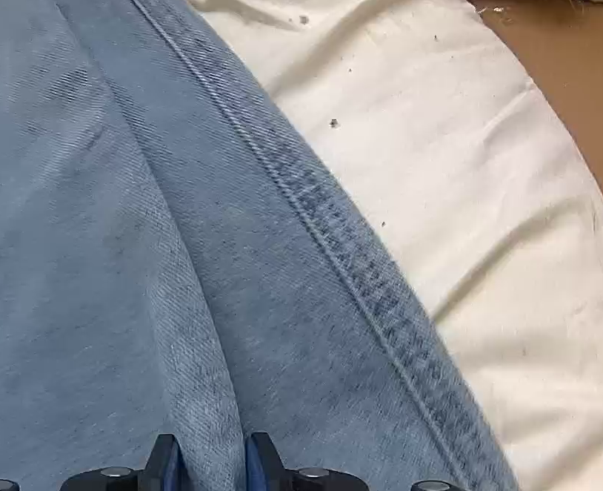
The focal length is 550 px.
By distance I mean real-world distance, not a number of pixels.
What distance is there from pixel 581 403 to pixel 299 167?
0.416 feet

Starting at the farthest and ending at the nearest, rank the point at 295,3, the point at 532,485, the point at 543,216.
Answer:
the point at 295,3 > the point at 543,216 > the point at 532,485

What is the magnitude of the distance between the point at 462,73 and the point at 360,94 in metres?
0.047

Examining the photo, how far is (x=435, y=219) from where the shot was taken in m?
0.197

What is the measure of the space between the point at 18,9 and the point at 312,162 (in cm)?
18.0

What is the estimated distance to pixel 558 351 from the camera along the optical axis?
0.178 metres

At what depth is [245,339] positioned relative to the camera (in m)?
0.167

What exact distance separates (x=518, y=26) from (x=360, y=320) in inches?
7.77

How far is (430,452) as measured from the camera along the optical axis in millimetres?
154

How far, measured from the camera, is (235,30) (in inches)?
9.17

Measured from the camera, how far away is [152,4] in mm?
218

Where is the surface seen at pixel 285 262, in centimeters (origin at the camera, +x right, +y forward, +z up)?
(-0.5, 17.5, -0.5)

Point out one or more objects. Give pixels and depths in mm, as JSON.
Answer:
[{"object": "white printed sheet", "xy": [481, 231], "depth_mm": 195}]

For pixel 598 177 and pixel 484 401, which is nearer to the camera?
pixel 484 401

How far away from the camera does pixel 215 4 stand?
237 mm

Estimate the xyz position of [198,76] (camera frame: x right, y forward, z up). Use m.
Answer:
(-0.037, 0.201, 0.065)

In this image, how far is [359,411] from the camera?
0.160m

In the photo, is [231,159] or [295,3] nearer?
[231,159]
